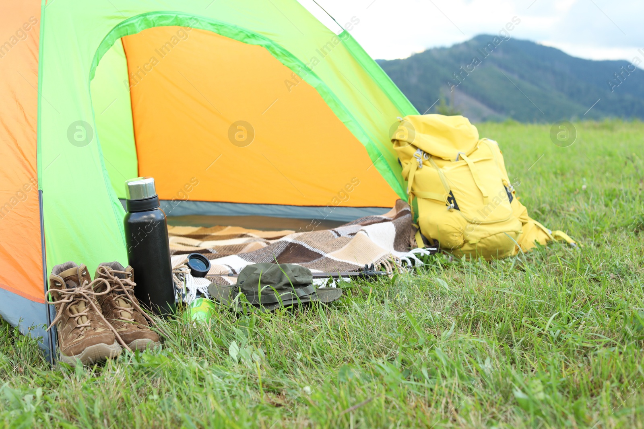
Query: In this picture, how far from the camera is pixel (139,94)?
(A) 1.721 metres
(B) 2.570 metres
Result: (B) 2.570 metres
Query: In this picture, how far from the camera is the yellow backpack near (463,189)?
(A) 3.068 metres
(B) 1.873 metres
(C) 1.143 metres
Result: (B) 1.873 metres
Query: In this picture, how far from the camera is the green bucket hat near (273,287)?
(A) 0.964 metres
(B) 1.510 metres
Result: (B) 1.510 metres
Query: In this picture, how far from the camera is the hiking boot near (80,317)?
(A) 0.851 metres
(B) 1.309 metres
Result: (B) 1.309 metres
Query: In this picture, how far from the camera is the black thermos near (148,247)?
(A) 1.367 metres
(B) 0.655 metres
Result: (A) 1.367 metres
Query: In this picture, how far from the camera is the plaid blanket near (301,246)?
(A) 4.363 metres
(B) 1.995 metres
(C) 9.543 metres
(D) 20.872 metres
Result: (B) 1.995 metres
